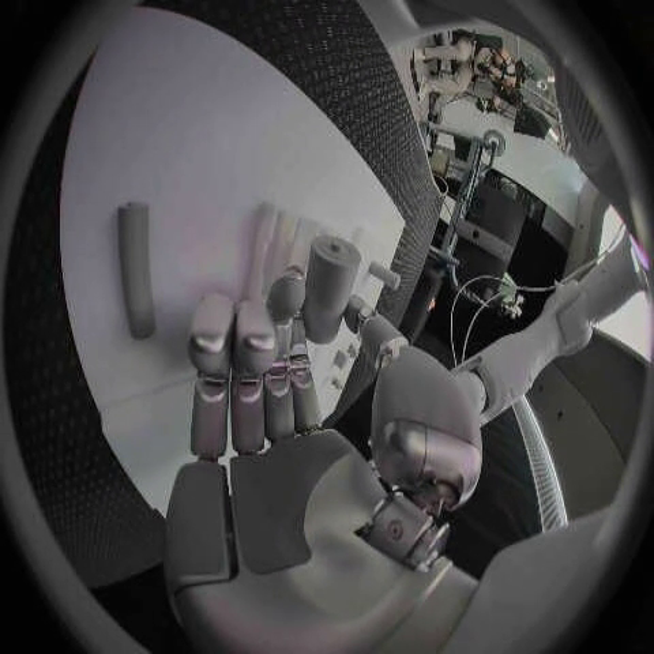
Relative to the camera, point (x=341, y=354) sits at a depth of 10.6 in.
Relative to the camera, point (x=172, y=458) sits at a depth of 4.3 in.
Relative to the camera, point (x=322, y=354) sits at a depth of 9.8 in.
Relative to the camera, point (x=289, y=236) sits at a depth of 5.0 in.
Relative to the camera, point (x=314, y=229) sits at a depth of 5.6 in.
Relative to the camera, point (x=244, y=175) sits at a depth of 3.3 in.
